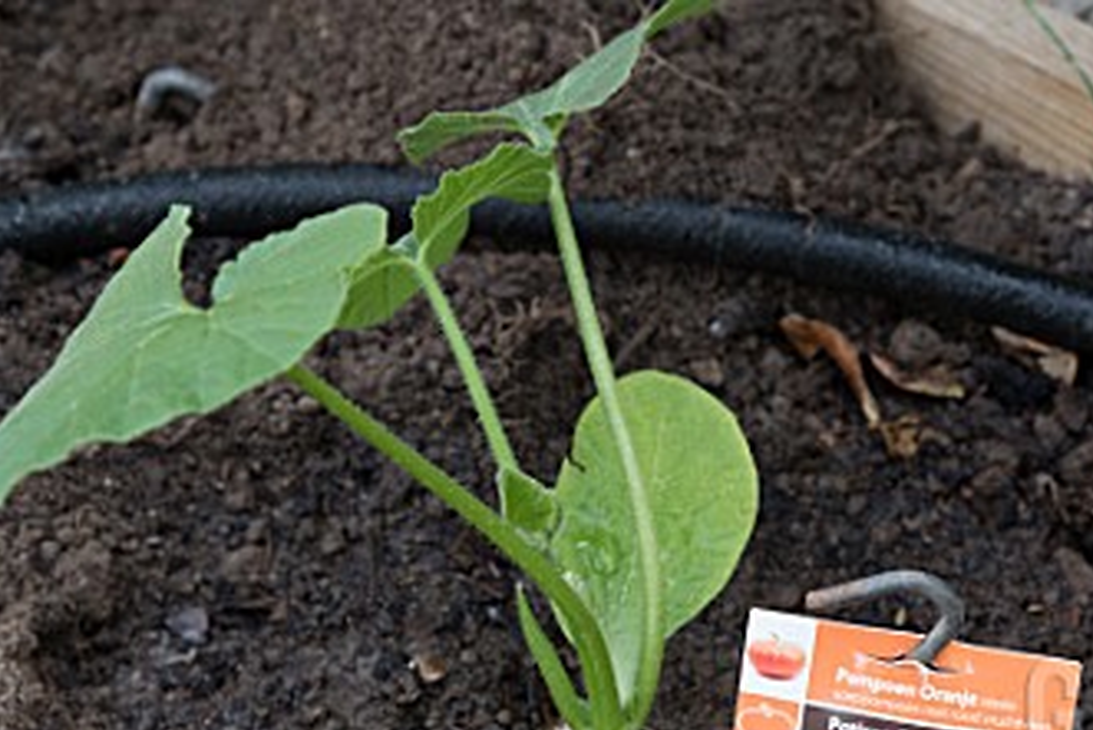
[INFO] distance camera to the green leaf at (176, 341): 24.1 inches
[INFO] lens-to-spot at pixel (450, 28) distance: 36.0 inches
[INFO] the green stem at (629, 467) to the green leaf at (176, 341) dist: 5.0 inches
[INFO] 3D dist the spot at pixel (196, 728) to the spot at pixel (302, 117): 9.0 inches
[INFO] the spot at pixel (196, 728) distance from viewpoint: 30.3 inches
